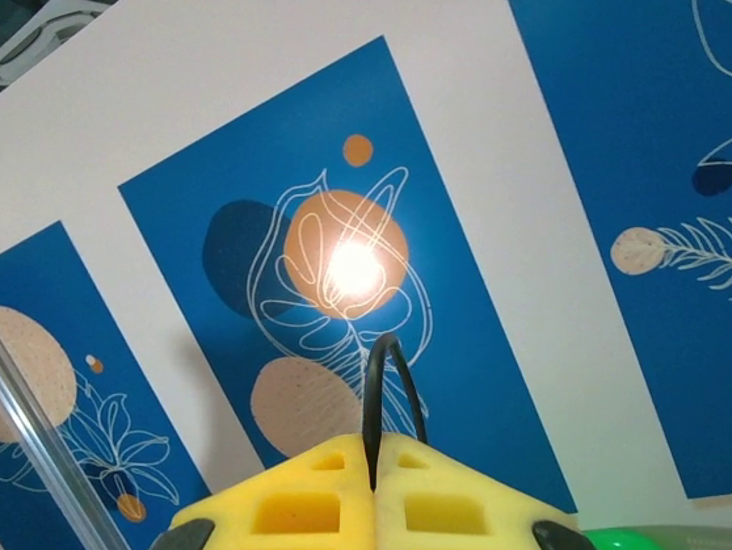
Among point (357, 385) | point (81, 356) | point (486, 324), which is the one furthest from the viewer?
point (81, 356)

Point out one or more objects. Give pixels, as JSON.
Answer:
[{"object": "thin black cable", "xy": [369, 397]}]

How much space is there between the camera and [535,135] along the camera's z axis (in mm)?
522

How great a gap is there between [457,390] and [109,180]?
542mm

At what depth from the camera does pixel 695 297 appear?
1.714ft

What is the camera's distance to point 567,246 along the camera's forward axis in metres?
0.546

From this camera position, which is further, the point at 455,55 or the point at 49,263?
the point at 49,263

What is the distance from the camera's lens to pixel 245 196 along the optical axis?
0.646 m

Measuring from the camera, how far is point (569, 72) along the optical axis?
0.496 m

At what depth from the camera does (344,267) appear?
634 millimetres

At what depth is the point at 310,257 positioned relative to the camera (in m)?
0.644

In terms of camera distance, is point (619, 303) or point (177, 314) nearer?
point (619, 303)

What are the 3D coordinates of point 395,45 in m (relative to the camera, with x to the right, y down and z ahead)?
(0.031, -0.239, 0.537)

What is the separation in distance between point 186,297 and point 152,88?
0.276m

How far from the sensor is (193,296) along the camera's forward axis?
0.718 metres

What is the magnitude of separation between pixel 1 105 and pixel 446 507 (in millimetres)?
875

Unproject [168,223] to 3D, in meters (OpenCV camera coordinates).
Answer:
(-0.267, -0.069, 0.695)

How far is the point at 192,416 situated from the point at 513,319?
1.671 feet
